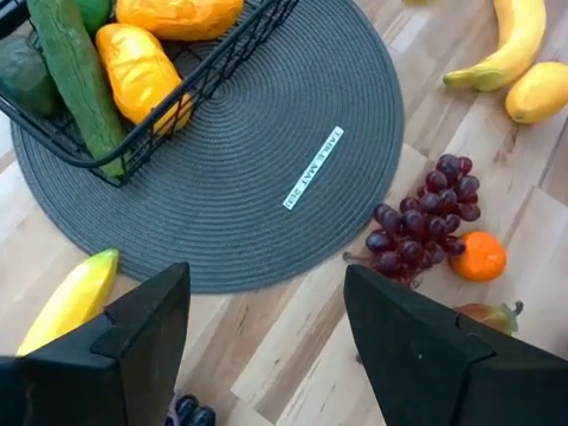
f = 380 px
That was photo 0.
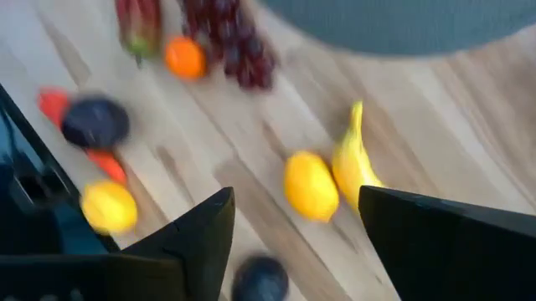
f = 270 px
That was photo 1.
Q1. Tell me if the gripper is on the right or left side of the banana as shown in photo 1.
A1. Left.

